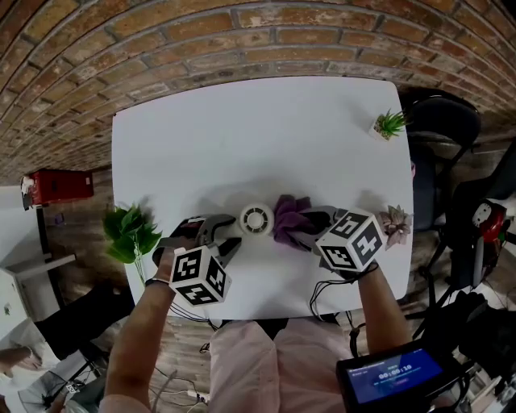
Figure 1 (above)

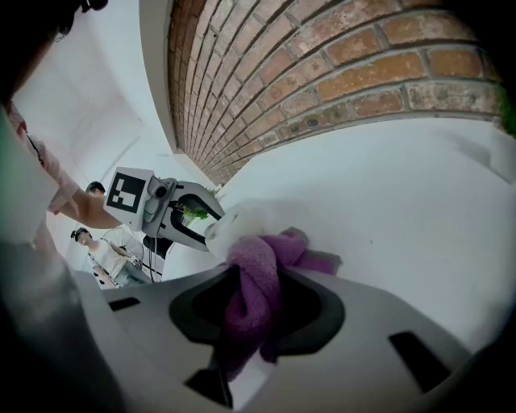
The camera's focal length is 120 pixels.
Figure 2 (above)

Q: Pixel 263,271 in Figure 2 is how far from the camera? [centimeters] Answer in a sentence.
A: By my estimate, pixel 263,271 in Figure 2 is 8.5 cm from the camera.
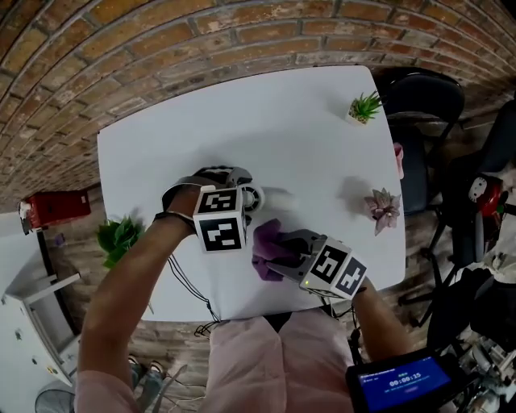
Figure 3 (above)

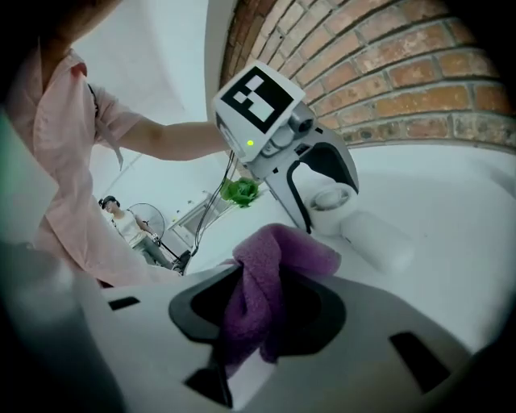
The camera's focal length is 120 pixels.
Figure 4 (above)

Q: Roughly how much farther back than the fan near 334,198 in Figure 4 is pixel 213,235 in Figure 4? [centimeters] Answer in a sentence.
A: The additional distance from the camera to pixel 213,235 in Figure 4, beyond the fan near 334,198 in Figure 4, is 22.4 cm.
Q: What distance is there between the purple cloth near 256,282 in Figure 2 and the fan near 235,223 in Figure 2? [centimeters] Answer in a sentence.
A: From the purple cloth near 256,282 in Figure 2 to the fan near 235,223 in Figure 2 it is 6.7 cm.
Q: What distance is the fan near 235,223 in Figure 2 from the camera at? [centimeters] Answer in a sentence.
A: The camera's distance to the fan near 235,223 in Figure 2 comes out to 13.3 cm.
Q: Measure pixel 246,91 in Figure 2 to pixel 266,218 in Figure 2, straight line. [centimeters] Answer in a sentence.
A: Between pixel 246,91 in Figure 2 and pixel 266,218 in Figure 2, the distance is 41.3 cm.
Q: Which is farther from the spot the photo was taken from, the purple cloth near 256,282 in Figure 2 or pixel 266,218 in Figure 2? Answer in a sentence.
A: Checking the purple cloth near 256,282 in Figure 2 against pixel 266,218 in Figure 2, the farther from the camera turns out to be pixel 266,218 in Figure 2.
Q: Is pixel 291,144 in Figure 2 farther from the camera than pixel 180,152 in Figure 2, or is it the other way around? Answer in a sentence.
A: Between pixel 291,144 in Figure 2 and pixel 180,152 in Figure 2, the object deeper in the scene is pixel 180,152 in Figure 2.
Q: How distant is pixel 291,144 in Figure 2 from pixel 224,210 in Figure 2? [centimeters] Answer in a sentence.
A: The vector from pixel 224,210 in Figure 2 to pixel 291,144 in Figure 2 has a length of 30.0 cm.
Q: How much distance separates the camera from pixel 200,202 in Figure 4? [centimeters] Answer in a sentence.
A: From the lens, pixel 200,202 in Figure 4 is about 183.4 cm away.
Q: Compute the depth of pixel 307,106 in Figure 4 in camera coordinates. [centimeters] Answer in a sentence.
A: From where the picture was taken, pixel 307,106 in Figure 4 is about 10.0 cm away.
